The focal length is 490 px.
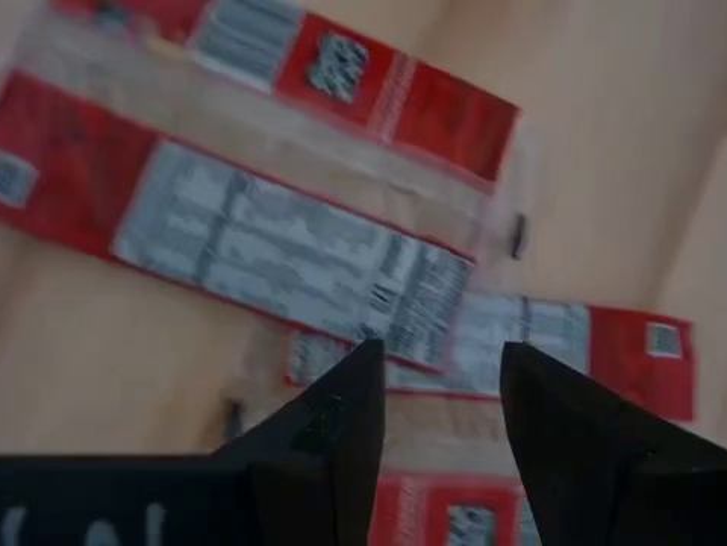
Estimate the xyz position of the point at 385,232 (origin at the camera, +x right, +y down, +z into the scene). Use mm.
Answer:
(8, -14, 168)

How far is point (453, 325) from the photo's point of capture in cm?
17.6

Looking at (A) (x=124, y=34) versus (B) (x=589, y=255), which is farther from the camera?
(B) (x=589, y=255)

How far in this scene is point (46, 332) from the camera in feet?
0.526

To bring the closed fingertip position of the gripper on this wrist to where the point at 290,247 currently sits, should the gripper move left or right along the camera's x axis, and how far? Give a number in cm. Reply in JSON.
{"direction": "left", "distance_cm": 4.3}

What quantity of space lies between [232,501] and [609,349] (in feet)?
0.616

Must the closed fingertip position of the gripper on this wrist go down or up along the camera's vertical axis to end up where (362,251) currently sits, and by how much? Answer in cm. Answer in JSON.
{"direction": "up", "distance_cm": 2.8}

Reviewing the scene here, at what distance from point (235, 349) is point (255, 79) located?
0.089 meters

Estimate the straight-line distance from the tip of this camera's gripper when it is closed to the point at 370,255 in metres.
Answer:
0.066

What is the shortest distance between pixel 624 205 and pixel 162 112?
0.603 ft

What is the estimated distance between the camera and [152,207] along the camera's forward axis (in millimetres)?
153

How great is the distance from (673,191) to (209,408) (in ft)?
0.698

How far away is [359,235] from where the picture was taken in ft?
0.543

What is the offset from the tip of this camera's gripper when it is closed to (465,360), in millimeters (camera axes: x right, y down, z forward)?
(18, 11, 67)

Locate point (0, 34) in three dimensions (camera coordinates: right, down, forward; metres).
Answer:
(-0.114, -0.075, 0.165)

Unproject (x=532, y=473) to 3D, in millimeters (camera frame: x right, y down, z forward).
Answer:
(30, 36, 84)

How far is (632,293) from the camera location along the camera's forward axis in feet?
0.663

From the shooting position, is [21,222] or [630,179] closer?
[21,222]

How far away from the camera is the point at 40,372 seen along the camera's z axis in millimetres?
159

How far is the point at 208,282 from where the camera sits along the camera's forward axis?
157mm

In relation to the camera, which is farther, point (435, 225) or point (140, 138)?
point (435, 225)

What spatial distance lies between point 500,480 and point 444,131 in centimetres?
12.9

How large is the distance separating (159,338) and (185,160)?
0.059 m

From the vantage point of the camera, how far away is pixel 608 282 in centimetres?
20.0

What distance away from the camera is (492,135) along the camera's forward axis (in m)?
0.184
